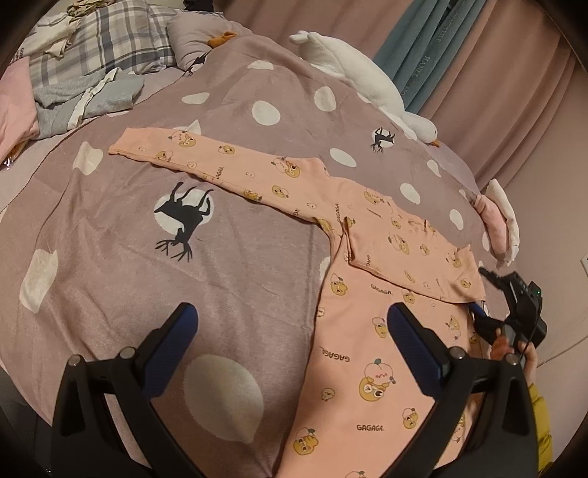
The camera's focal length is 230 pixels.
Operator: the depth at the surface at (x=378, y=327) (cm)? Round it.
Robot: It's roughly 22 cm from the lens.
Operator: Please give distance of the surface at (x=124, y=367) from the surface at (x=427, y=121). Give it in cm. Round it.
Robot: Straight line: 125 cm.
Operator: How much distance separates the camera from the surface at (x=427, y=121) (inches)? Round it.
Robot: 34 in or so.
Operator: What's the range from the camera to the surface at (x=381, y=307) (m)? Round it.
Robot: Depth: 0.24 m.
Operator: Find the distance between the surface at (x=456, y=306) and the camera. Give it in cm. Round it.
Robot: 31 cm from the camera.
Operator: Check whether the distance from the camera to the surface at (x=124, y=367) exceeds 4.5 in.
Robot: No
